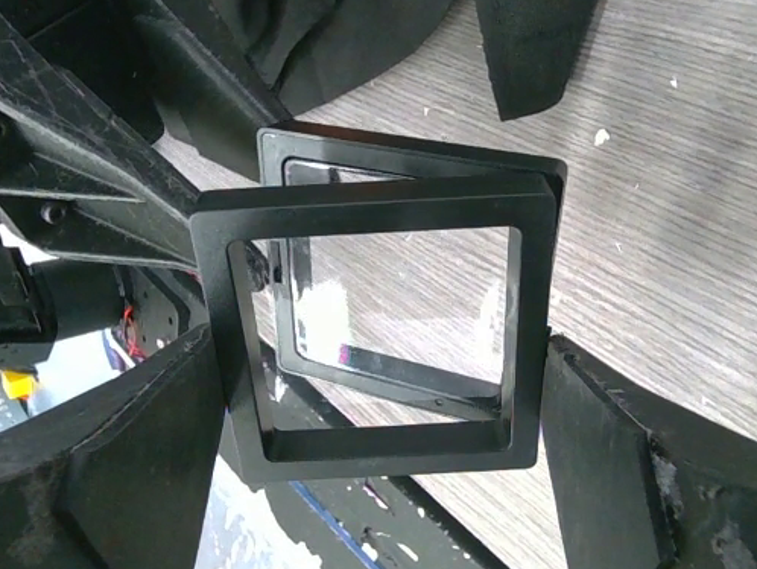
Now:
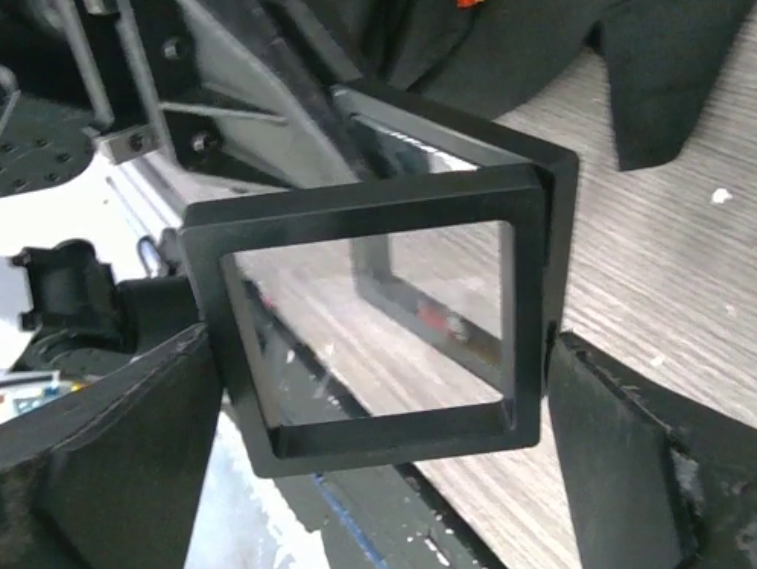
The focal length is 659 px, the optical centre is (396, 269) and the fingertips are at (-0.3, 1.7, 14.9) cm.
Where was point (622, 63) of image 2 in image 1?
[494, 12]
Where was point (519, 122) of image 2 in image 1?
[408, 73]
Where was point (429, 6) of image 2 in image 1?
out of view
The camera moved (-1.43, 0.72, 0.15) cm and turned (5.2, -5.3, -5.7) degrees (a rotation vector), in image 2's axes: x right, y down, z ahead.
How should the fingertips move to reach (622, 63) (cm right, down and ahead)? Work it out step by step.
Same point in image 1: (494, 12)
Lens distortion: small
With the camera's turn undone = (494, 12) rotated by (-5.2, 5.3, 5.7) degrees = (575, 88)
Disparity in x = 575 - 622 = -47 px
Pixels from centre = 575 - 396 = 179 px
Depth = (focal length * move right - pixels from centre * move ahead) / disparity = (659 * (-1.43) - 179 * 0.15) / (-47) = (-942.37 - 26.85) / (-47) = -969.22 / (-47) = 20.6 cm
Right of the camera = (x - centre x) * depth / focal length = (622 - 396) * 20.6 / 659 = 7.1 cm
Down from the camera = (y - centre y) * depth / focal length = (63 - 269) * 20.6 / 659 = -6.4 cm
Offset = (right, down, depth) - fingertips = (7.1, -6.4, 20.6) - (-0.3, 1.7, 14.9) = (7.4, -8.1, 5.7) cm
Would the fingertips close on that exact spot? no
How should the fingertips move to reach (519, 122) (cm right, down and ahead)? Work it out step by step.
Same point in image 1: (408, 73)
Lens distortion: small
With the camera's turn undone = (408, 73) rotated by (-5.2, 5.3, 5.7) degrees = (484, 140)
Disparity in x = 484 - 519 = -35 px
Pixels from centre = 484 - 396 = 88 px
Depth = (focal length * move right - pixels from centre * move ahead) / disparity = (659 * (-1.43) - 88 * 0.15) / (-35) = (-942.37 - 13.2) / (-35) = -955.57 / (-35) = 27.3 cm
Right of the camera = (x - centre x) * depth / focal length = (519 - 396) * 27.3 / 659 = 5.1 cm
Down from the camera = (y - centre y) * depth / focal length = (122 - 269) * 27.3 / 659 = -6.1 cm
Offset = (right, down, depth) - fingertips = (5.1, -6.1, 27.3) - (-0.3, 1.7, 14.9) = (5.4, -7.8, 12.4) cm
Would the fingertips close on that exact spot? no
